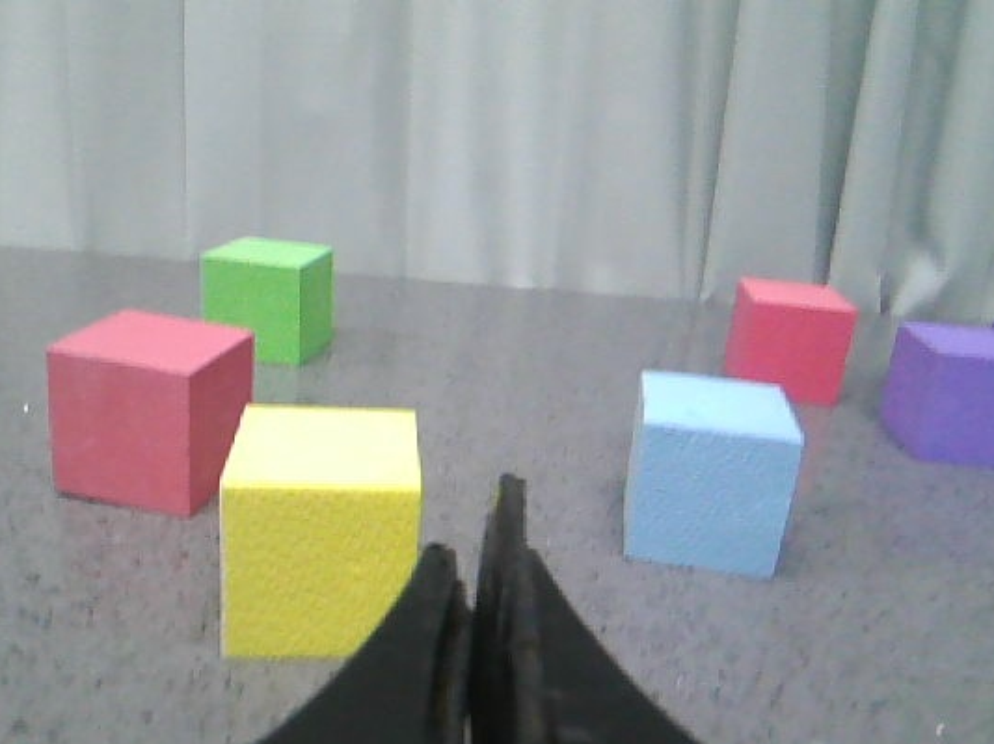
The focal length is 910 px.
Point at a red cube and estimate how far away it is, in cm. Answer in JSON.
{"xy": [149, 389], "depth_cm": 35.2}
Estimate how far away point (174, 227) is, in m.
0.775
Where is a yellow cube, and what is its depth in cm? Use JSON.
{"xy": [321, 488], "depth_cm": 27.2}
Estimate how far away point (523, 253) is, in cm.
78.5
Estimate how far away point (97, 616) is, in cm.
30.3
